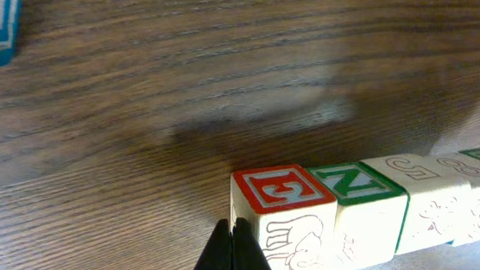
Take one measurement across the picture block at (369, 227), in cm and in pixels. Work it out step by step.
Actual size: about 4.0 cm
Opposite edges: (352, 163), (379, 263)
Size in pixels = sqrt((379 - 352)^2 + (263 - 163)^2) = 104 px
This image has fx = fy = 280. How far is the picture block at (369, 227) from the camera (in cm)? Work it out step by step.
Depth = focal length * actual size / size in pixels = 280 * 4.0 / 104 = 10.8 cm
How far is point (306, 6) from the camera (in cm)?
10.3
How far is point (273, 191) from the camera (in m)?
0.098
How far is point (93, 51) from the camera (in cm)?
8.0
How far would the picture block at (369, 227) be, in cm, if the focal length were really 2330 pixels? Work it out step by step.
Depth = focal length * actual size / size in pixels = 2330 * 4.0 / 104 = 89.6 cm
